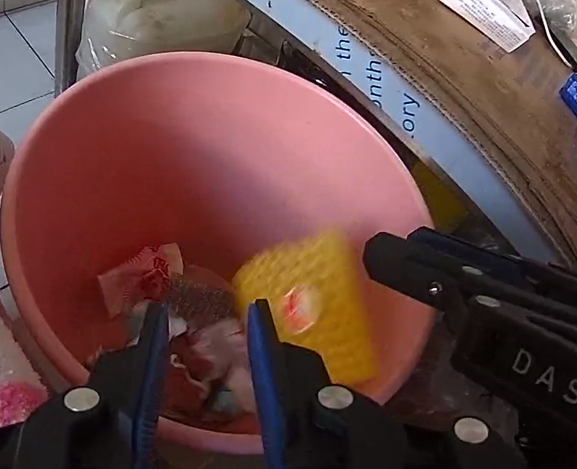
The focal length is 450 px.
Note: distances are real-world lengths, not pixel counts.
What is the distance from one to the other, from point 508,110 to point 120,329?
1.135ft

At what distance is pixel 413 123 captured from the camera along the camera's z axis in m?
0.258

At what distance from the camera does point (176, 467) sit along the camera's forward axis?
34.9 centimetres

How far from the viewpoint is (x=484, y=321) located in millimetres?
97

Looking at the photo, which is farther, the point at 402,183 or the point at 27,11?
the point at 27,11

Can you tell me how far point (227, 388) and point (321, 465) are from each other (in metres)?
0.281

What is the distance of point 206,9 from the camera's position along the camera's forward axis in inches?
18.22

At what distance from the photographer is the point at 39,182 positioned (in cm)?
18.9

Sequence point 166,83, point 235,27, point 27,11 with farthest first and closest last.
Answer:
1. point 27,11
2. point 235,27
3. point 166,83

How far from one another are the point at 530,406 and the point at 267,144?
0.256 meters

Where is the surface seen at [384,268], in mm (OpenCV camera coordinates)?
(35, 13, 163)

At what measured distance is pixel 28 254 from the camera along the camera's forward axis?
169mm

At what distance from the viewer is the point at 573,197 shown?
8.56 inches

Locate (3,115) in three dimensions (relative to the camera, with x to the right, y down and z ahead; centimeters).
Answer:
(-51.5, -21.5, 67.7)

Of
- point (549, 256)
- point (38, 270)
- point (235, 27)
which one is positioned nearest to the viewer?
point (38, 270)

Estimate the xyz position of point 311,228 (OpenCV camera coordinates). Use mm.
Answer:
(17, -4, 340)

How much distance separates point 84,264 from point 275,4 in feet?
0.774

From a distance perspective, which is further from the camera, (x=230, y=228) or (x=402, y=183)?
(x=230, y=228)

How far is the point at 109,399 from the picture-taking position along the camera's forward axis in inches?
3.10

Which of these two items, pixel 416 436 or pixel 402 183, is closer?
pixel 416 436

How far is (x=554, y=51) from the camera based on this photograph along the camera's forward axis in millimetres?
352

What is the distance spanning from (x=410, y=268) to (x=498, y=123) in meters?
0.125

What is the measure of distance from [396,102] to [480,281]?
0.543 ft
